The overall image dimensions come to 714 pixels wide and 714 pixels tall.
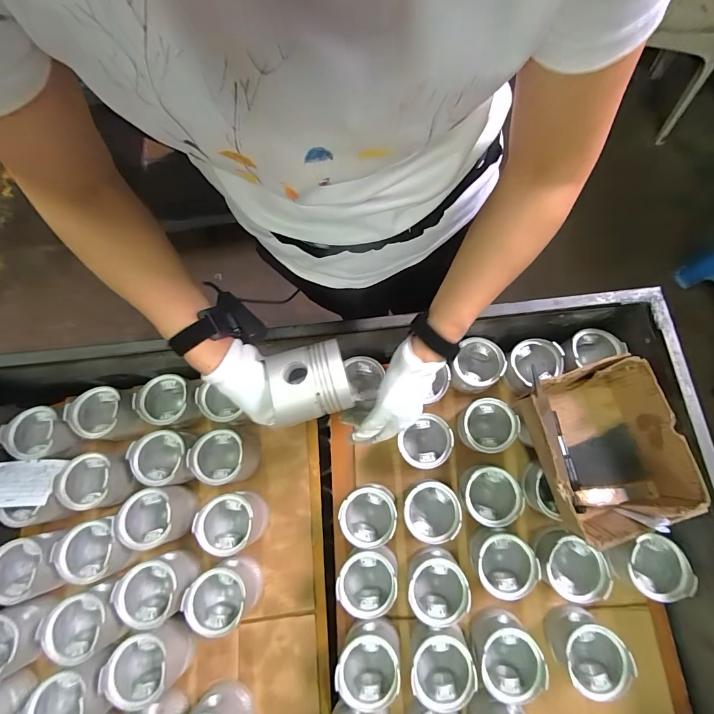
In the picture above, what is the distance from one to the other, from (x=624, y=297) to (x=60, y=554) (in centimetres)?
91.7

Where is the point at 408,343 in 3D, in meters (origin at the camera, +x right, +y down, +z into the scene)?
(0.060, -0.017, 0.413)

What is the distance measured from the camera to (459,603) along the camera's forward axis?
571 mm

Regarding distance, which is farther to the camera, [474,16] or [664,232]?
[664,232]

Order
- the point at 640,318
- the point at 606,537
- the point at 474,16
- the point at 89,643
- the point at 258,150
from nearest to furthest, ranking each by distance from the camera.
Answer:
the point at 474,16, the point at 258,150, the point at 606,537, the point at 640,318, the point at 89,643

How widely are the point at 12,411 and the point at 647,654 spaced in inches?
42.76

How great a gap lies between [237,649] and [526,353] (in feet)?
2.146

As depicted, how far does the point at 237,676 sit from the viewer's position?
0.623m

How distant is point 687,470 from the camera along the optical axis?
457mm

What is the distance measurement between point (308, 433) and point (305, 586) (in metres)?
0.239

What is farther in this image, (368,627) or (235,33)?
(368,627)

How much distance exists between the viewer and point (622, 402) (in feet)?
1.787

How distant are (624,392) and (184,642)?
2.459 ft

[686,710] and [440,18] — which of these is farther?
[686,710]

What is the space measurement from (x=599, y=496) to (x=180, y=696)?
0.675 meters

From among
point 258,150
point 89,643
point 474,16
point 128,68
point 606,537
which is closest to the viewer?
point 474,16

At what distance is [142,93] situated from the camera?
21.1 centimetres

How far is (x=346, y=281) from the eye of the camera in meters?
0.461

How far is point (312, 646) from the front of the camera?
625mm

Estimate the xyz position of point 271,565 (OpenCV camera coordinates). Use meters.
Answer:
(-0.133, 0.336, 0.655)

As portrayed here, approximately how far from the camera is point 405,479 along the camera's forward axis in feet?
2.169

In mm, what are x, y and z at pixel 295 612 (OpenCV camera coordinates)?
(-91, 398, 635)

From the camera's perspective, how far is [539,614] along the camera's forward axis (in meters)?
0.598
